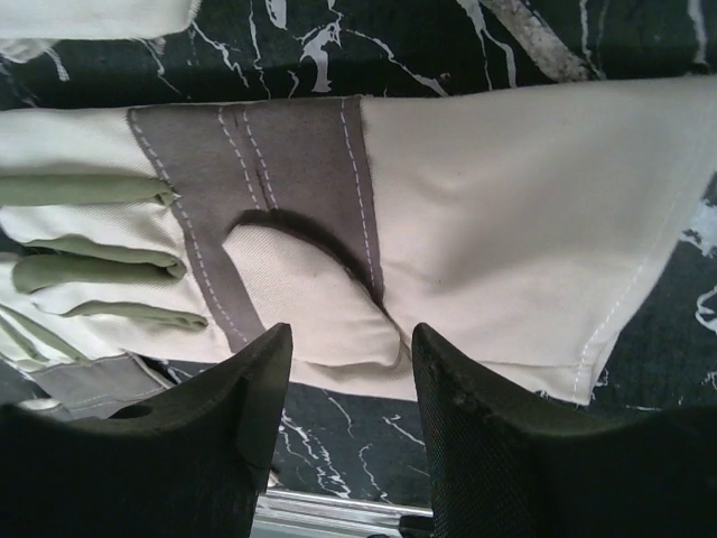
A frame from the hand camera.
[request] how far ahead along the gripper direction is the large glove at (511, 219)
Reply in plain English.
[reply] Roughly 1.8 cm ahead of the tips.
[request] Find the left/right offset of the large glove at (511, 219) relative to the tips of the gripper. Reply in plain English.
[reply] About 4.9 cm to the right, I think.
